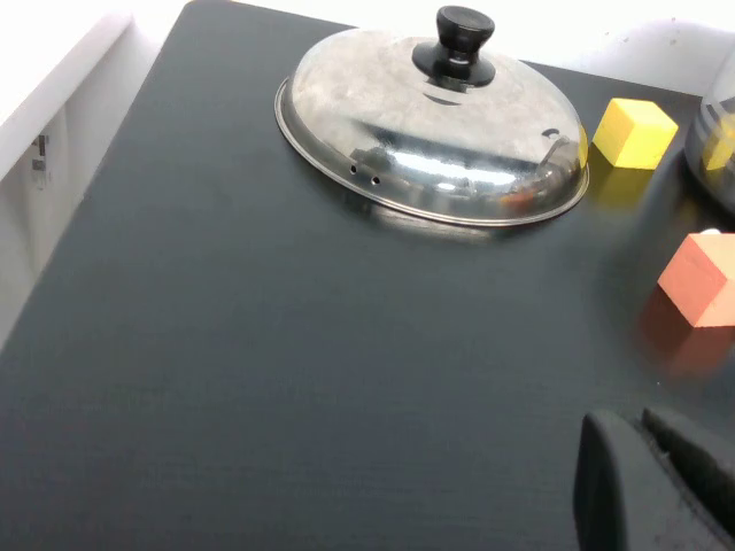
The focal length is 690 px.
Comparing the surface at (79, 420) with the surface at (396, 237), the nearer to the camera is the surface at (79, 420).
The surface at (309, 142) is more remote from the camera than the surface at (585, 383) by one hundred six millimetres.
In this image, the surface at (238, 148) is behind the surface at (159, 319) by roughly one hundred twenty-one millimetres.
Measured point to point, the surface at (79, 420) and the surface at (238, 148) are two hundred fifteen millimetres apart.
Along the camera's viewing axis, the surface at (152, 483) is two hundred forty-one millimetres out.
